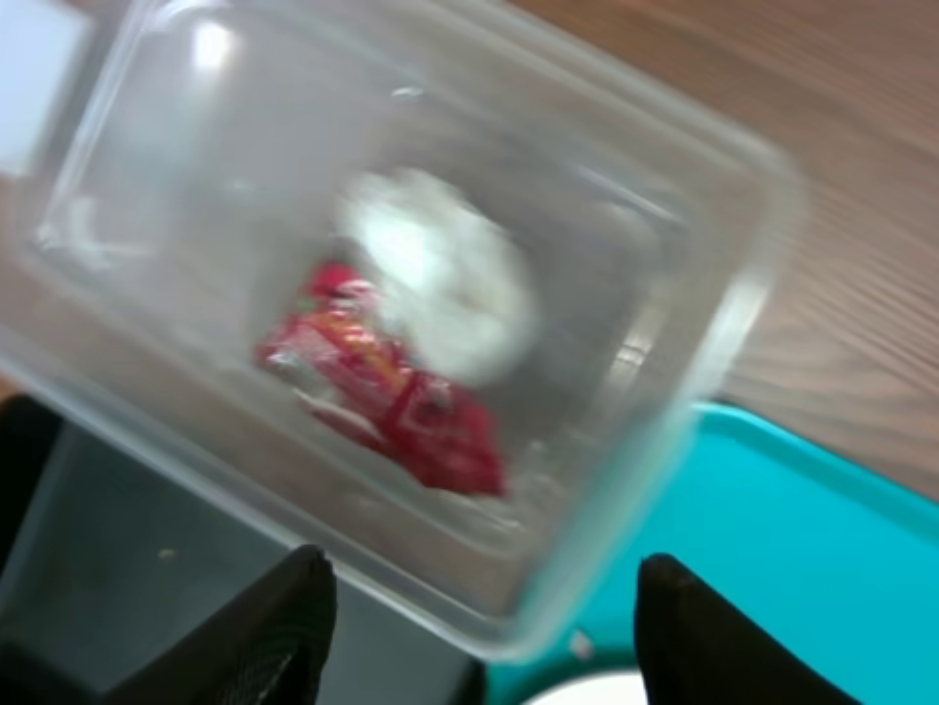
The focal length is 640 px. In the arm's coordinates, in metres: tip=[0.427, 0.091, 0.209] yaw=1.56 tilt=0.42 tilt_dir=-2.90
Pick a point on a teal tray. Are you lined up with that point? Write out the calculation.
Teal tray: at (922, 610)
Going straight down, the gripper lands at: (533, 403)
Offset right in the picture ≈ 0.180 m
Offset up in the picture ≈ -0.091 m
Picture right, in the arm's axes = (cos(yaw), sin(yaw)) = (cos(1.56), sin(1.56)) = (0.011, 1.000)
Picture up, in the arm's axes = (-sin(yaw), cos(yaw)) = (-1.000, 0.011)
Move = offset right · picture right + offset up · picture up = 0.180 · (0.011, 1.000) + (-0.091) · (-1.000, 0.011) = (0.093, 0.179) m
Target = tip + move = (0.427, 0.091) + (0.093, 0.179) = (0.520, 0.270) m
Length of the move = √(0.093² + 0.179²) = 0.202 m
Lined up (within 0.02 m)? 0.202 ≥ 0.02, so no
